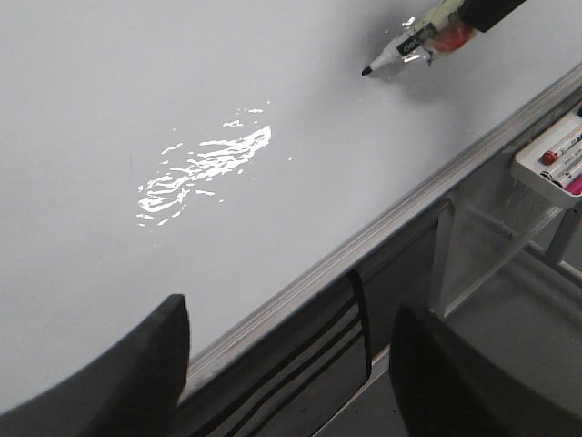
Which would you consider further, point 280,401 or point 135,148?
point 280,401

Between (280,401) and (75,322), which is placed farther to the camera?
(280,401)

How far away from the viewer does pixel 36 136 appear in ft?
0.823

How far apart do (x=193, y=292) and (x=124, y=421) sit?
227 millimetres

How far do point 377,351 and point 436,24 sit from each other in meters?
0.491

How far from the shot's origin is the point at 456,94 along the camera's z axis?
1.200 feet

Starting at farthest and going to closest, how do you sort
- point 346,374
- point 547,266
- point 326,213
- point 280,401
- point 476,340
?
point 547,266 → point 476,340 → point 346,374 → point 280,401 → point 326,213

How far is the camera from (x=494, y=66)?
1.247 feet

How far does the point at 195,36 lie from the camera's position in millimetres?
282

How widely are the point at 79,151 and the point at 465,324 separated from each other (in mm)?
1104

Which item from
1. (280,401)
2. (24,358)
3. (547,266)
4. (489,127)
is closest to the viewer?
(24,358)

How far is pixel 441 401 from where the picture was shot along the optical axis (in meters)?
0.082

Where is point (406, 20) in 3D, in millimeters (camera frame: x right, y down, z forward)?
(86, -135, 340)

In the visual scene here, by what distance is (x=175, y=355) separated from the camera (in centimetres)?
9.6

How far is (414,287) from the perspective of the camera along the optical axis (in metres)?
0.600

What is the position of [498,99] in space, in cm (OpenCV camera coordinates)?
(17.6, -8.6, 38.5)

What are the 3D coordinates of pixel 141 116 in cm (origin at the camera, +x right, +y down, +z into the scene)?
(-9.1, -5.1, 27.3)

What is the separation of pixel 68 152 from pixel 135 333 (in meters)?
0.201

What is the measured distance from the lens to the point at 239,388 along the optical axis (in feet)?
1.303

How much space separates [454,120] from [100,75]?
0.871ft

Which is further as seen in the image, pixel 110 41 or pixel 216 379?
pixel 216 379

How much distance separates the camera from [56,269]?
260mm

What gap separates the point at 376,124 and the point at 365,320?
0.259 meters
